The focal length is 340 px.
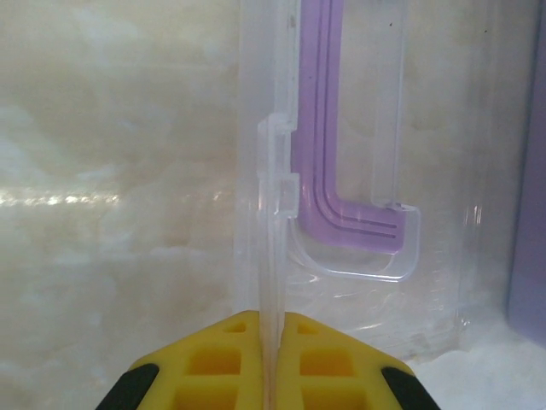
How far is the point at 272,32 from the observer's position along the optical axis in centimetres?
13.8

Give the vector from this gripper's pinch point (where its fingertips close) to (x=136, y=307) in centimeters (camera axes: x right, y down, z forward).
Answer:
(-5.3, 0.6, 3.9)

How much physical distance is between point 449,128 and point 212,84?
0.122 meters

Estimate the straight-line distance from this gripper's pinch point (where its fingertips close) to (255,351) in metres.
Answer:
0.025

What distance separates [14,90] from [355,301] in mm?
164

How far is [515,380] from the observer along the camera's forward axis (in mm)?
209

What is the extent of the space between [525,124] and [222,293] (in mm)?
191

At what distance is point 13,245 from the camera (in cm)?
11.8

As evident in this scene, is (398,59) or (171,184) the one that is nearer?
(171,184)

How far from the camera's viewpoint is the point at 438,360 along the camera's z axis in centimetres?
18.7

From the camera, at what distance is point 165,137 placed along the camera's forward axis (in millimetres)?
130

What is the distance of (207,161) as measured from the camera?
0.445 ft

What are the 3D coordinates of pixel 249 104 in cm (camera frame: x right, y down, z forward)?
(-0.7, -4.3, 13.9)

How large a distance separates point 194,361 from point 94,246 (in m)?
0.077

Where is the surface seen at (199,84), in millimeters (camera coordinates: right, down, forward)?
(-27, -49, 131)

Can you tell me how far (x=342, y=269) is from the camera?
161 millimetres

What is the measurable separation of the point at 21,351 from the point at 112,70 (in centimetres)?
10.8

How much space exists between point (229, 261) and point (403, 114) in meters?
0.108

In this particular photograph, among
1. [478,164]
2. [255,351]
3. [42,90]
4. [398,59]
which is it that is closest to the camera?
[255,351]

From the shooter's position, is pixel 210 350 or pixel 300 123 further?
pixel 300 123

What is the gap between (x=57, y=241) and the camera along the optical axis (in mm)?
122

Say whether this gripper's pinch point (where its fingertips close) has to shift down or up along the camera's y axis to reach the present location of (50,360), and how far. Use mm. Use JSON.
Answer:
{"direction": "down", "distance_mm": 23}

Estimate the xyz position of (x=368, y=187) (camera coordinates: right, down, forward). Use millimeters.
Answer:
(48, -10, 160)

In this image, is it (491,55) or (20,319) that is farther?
(491,55)

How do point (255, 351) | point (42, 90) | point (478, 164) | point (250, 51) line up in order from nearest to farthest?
1. point (255, 351)
2. point (42, 90)
3. point (250, 51)
4. point (478, 164)

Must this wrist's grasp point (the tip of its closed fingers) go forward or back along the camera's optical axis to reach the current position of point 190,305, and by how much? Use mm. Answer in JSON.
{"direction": "forward", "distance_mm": 46}

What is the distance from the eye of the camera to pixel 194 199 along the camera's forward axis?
136 millimetres
